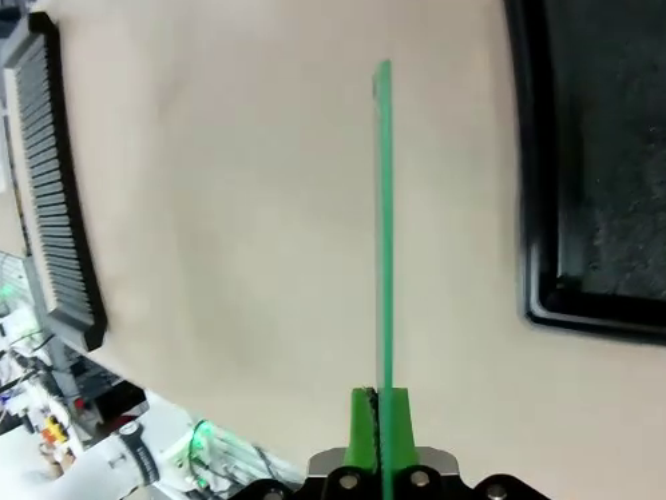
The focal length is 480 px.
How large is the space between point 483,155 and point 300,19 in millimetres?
153

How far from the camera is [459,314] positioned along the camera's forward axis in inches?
11.00

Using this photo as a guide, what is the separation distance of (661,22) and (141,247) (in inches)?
19.99

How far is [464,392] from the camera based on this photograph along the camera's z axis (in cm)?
29.1

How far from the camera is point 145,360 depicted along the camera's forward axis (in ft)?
1.950

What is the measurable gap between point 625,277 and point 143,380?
60.6 cm

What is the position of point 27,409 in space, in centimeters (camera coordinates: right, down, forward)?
(-175.4, 86.3, 223.2)

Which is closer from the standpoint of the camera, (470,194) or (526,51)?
(526,51)

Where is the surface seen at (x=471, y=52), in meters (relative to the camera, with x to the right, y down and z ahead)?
(0.071, -0.104, 0.230)

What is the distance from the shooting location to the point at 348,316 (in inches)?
13.29

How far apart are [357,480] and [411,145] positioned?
209 millimetres

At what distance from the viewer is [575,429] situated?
0.808 ft

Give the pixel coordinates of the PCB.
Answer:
[380, 222]

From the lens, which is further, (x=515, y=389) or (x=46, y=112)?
(x=46, y=112)

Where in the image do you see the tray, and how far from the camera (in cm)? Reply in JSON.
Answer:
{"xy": [658, 142], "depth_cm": 17.6}

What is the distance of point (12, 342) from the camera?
1.524 m

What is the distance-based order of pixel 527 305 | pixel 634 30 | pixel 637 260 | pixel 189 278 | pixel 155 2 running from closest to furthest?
pixel 634 30 → pixel 637 260 → pixel 527 305 → pixel 155 2 → pixel 189 278

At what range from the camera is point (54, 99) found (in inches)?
21.42

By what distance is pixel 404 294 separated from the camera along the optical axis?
11.85 inches
